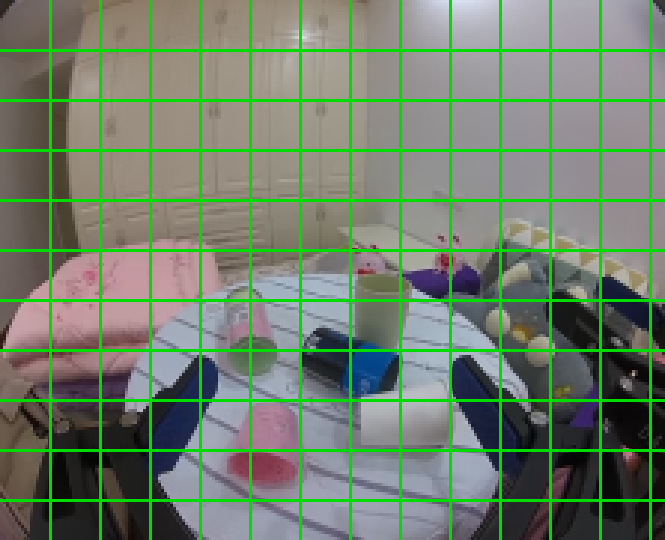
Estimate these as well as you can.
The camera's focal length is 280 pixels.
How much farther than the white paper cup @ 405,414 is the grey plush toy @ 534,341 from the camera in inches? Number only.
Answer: 16.2
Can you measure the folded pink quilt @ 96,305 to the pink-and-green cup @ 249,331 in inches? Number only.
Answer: 31.7
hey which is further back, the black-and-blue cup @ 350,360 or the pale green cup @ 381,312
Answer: pale green cup
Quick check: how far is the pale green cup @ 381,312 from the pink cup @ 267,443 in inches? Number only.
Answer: 8.5
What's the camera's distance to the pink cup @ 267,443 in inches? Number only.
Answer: 7.4
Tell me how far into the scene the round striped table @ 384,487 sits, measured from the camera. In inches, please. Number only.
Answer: 7.7
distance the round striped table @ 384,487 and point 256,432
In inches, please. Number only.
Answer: 5.0
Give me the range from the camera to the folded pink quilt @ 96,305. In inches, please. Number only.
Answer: 27.8
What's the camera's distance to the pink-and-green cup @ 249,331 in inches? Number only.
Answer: 13.0
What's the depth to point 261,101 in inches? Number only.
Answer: 67.6
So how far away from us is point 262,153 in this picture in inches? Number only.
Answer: 73.9
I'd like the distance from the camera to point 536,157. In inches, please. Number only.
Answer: 34.8
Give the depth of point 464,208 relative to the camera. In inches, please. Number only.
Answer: 53.1
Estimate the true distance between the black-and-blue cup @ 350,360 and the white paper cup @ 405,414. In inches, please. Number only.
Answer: 3.6
